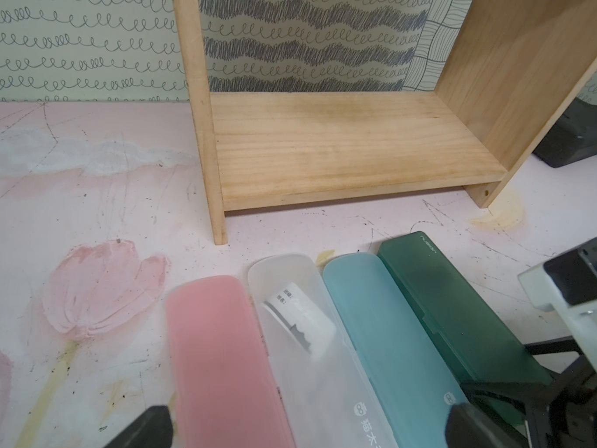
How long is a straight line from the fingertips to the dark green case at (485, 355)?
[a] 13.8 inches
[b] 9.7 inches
b

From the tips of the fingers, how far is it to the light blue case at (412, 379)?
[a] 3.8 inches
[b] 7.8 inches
b

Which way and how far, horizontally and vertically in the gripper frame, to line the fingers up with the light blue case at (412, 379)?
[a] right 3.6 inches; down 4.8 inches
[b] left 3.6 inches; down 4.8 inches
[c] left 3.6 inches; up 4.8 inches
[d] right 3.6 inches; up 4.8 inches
a

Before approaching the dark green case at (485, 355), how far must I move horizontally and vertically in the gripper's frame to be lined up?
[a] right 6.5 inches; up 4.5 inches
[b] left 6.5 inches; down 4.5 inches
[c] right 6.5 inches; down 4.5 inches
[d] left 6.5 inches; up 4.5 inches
c

